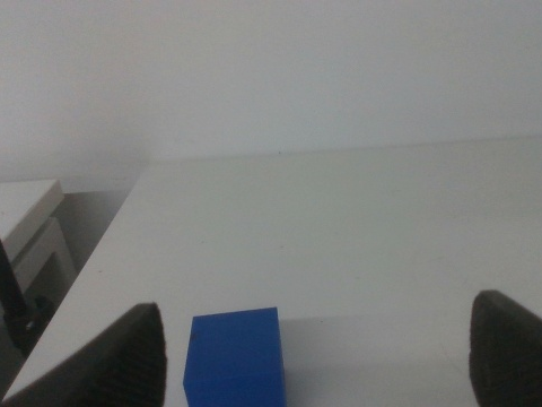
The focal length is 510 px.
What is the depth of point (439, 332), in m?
0.355
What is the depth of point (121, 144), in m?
0.655
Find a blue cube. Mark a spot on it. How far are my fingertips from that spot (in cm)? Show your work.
Where the fingertips would meet: pixel (321, 337), depth ~ 11.9 cm
Blue cube: pixel (233, 369), depth ~ 27.2 cm
Forward = object depth - fingertip depth = 27.2 - 11.9 = 15.3 cm
Right of the fingertips ~ -4.2 cm
Down from the fingertips ~ 5.6 cm
Total distance = sqrt(forward**2 + right**2 + down**2) = sqrt(15.3**2 + (-4.2)**2 + 5.6**2) = 16.8 cm
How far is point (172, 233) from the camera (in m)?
0.509
